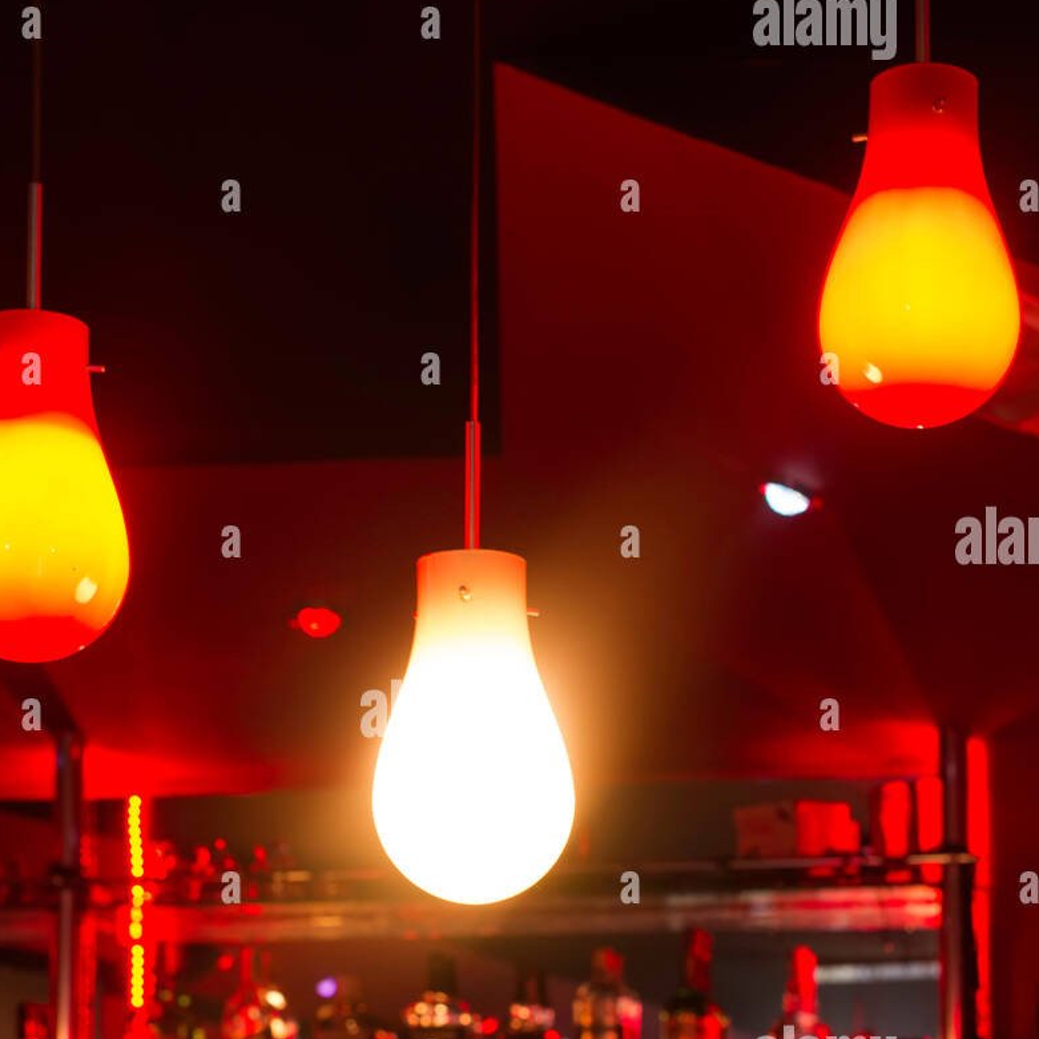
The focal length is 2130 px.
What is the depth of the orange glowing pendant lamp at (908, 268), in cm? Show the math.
Opposite edges: (920, 63), (920, 428)
True size ≈ 23.2 cm
Apparent size = 428 − 63 = 365 px
Depth = focal length × true size / apparent size = 2130 × 23.2 / 365 = 135.4 cm
